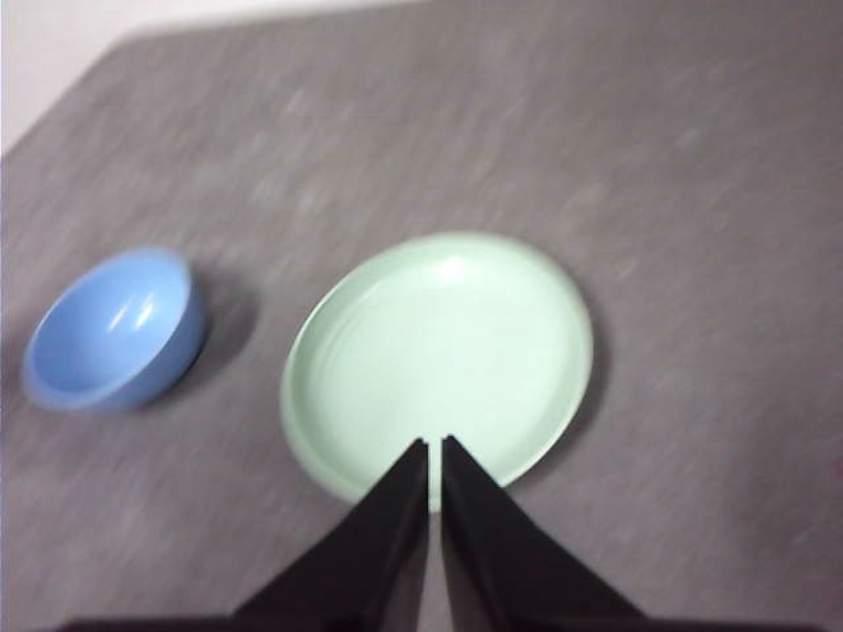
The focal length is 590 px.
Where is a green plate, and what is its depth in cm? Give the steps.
Pixel: (457, 335)
Opposite edges: (284, 426), (587, 314)
Apparent size = √((587 - 284)² + (426 - 314)²) = 323 px
Real size ≈ 20.2 cm
Distance = focal length × real size / apparent size = 590 × 20.2 / 323 = 36.9 cm
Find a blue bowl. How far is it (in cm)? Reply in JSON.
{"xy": [121, 335], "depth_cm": 49.8}
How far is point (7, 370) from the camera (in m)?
0.533
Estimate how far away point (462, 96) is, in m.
0.567
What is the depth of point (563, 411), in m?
0.338
